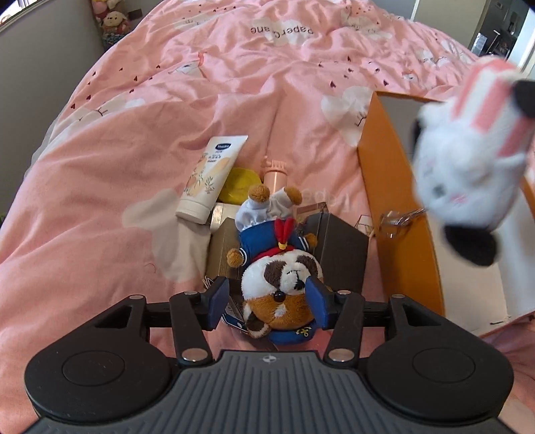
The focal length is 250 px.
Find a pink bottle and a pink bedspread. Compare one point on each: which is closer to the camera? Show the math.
Pink bottle: at (276, 177), depth ≈ 30.2 cm
Pink bedspread: at (92, 232), depth ≈ 17.8 cm
Comparison: 17.8 < 30.2
Closer: pink bedspread
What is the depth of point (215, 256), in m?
0.241
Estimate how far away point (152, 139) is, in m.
0.277
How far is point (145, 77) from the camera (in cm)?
43.4
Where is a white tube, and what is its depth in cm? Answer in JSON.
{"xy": [203, 187], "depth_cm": 26.1}
